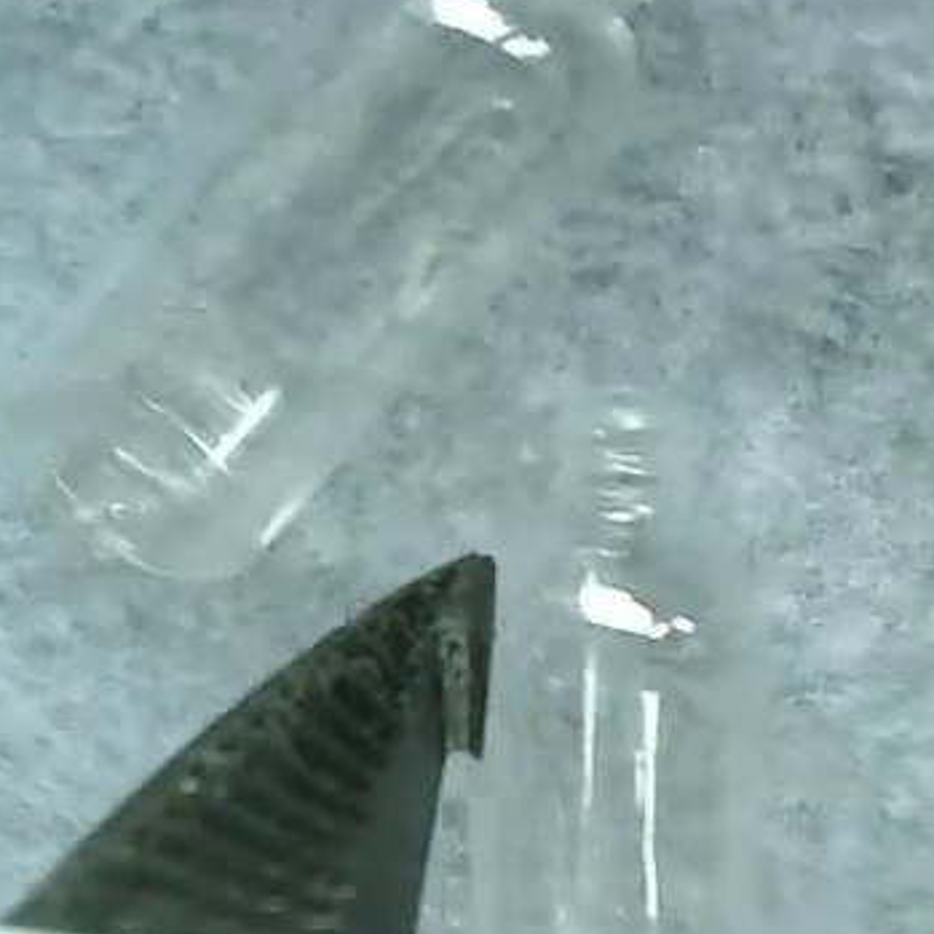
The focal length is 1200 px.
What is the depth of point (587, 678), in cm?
19.2
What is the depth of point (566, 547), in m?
0.189
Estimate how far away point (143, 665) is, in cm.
20.2
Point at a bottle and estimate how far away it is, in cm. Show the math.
Location: (228, 376)
Opposite edges: (264, 112), (473, 299)
Apparent size = √((473 - 264)² + (299 - 112)²) = 280 px
Physical size ≈ 4.3 cm
Distance from the camera = focal length × physical size / apparent size = 1200 × 4.3 / 280 = 18.4 cm
